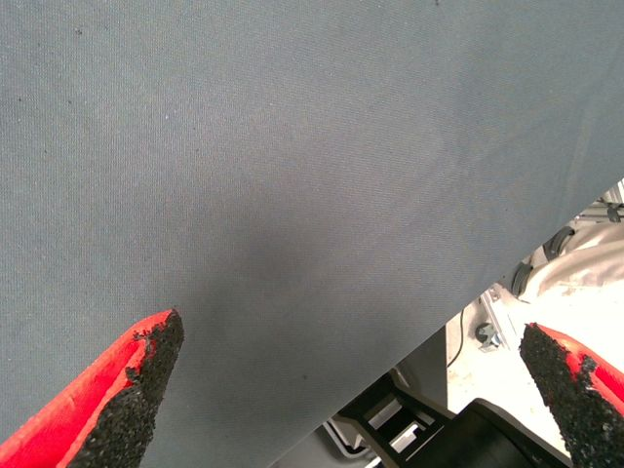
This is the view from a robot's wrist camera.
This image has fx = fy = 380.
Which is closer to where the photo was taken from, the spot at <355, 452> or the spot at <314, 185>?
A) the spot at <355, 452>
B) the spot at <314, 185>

B

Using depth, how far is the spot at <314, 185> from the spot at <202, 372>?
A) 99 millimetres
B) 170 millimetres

A

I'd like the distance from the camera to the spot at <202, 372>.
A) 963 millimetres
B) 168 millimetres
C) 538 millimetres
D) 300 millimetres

B

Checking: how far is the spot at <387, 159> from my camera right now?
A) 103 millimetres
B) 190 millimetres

B

